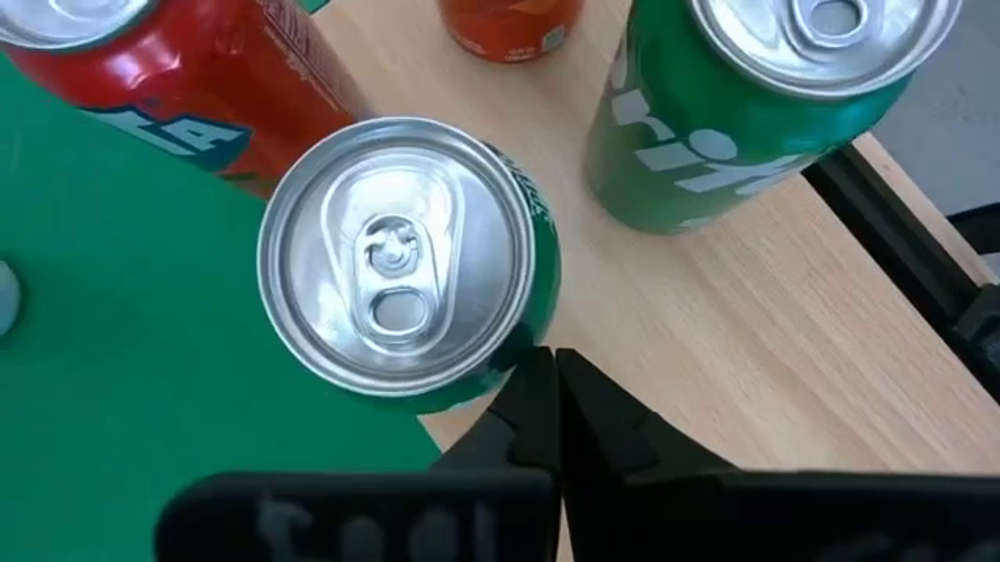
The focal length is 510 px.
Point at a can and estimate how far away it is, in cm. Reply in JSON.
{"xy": [408, 250], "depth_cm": 9.5}
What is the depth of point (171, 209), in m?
0.277
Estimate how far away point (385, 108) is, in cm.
22.8
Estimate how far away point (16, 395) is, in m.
0.270
